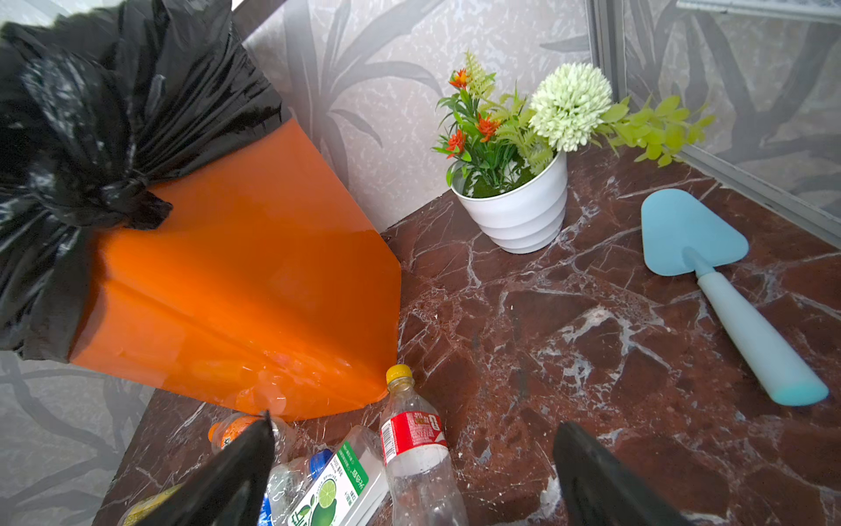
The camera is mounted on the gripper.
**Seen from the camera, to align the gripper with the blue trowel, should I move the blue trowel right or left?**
Left.

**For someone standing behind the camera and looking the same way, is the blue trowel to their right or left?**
Right.

